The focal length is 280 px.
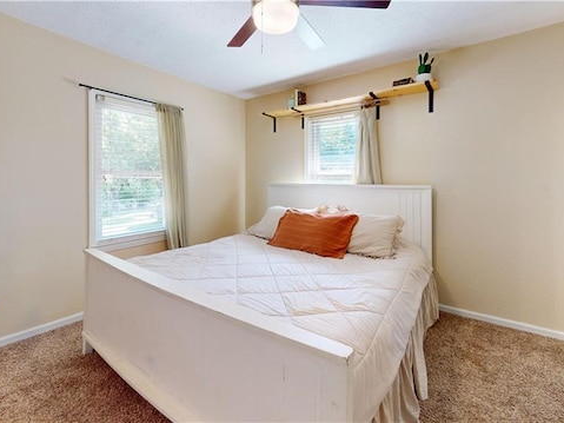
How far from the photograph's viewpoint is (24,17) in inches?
83.3

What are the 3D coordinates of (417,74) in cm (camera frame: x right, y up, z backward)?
(124, 124, -256)

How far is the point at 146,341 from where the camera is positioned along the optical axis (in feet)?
4.73

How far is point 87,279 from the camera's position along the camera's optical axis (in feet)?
6.22

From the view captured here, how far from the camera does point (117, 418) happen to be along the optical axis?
56.4 inches

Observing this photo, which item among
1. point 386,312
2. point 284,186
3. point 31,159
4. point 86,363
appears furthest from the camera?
point 284,186

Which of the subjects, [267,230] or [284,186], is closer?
[267,230]

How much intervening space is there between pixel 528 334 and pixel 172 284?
263cm

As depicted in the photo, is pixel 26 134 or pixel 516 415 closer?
pixel 516 415

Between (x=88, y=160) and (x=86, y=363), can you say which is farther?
(x=88, y=160)

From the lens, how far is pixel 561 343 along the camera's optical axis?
2.02m

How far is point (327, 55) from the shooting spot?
8.54 feet

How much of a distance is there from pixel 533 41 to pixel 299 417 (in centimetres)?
297

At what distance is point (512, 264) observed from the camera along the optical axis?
2254 millimetres

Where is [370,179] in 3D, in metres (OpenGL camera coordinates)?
(0.89, 0.32, -2.83)

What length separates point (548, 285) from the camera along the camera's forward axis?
2.13 meters

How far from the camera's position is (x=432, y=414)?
141cm

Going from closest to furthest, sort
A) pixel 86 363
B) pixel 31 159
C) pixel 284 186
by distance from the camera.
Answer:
pixel 86 363, pixel 31 159, pixel 284 186

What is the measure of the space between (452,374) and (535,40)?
250 centimetres

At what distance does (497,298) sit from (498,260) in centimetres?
32

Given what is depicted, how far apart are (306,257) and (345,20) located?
1749 millimetres

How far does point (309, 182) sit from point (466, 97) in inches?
67.3

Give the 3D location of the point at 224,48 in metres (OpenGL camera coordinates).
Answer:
(-0.50, 1.42, -2.51)
